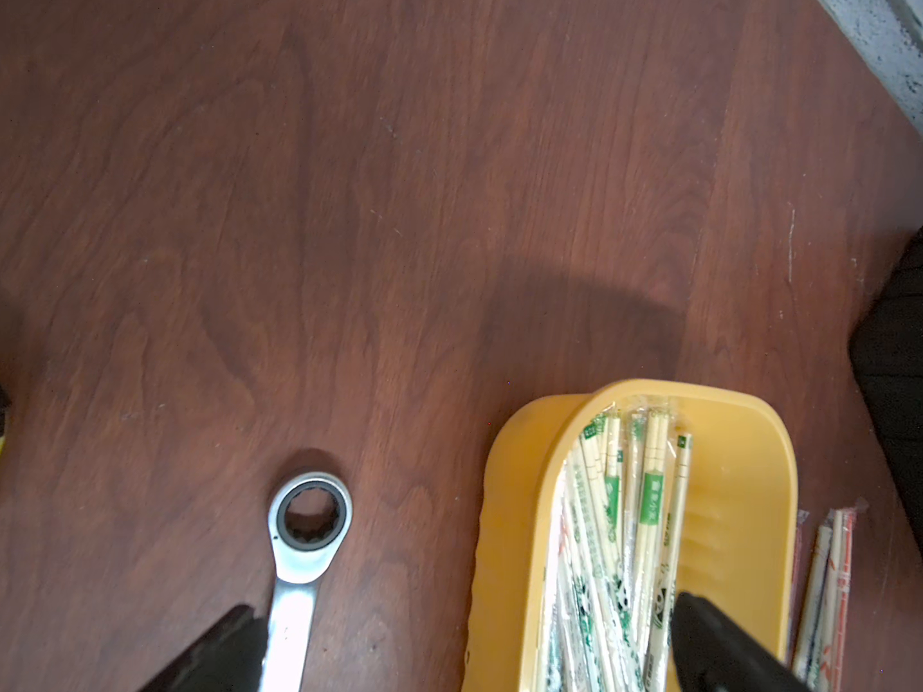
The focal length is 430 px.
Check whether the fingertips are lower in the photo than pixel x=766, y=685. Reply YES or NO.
NO
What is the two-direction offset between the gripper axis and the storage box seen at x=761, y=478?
0.158 metres right; 0.073 metres down
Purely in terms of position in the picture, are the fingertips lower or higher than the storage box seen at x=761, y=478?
lower
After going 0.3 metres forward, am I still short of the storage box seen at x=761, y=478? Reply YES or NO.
NO
